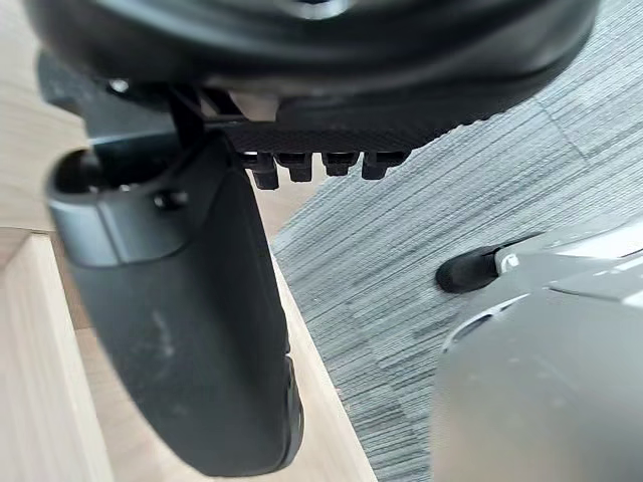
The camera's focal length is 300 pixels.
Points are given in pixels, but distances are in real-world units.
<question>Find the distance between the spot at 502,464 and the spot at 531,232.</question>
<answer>I'd say 51.7 cm.</answer>
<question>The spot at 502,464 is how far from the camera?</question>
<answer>Maybe 7.9 cm.</answer>
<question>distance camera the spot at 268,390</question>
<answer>Depth: 7.6 cm.</answer>
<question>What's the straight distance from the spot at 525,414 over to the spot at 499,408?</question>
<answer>Somewhere around 0.9 cm.</answer>
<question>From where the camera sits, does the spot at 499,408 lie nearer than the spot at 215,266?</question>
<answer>nope</answer>
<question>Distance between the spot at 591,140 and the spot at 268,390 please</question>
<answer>roughly 61.7 cm</answer>
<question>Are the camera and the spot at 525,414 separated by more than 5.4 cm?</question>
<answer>yep</answer>
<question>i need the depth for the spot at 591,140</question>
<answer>Roughly 47.1 cm.</answer>
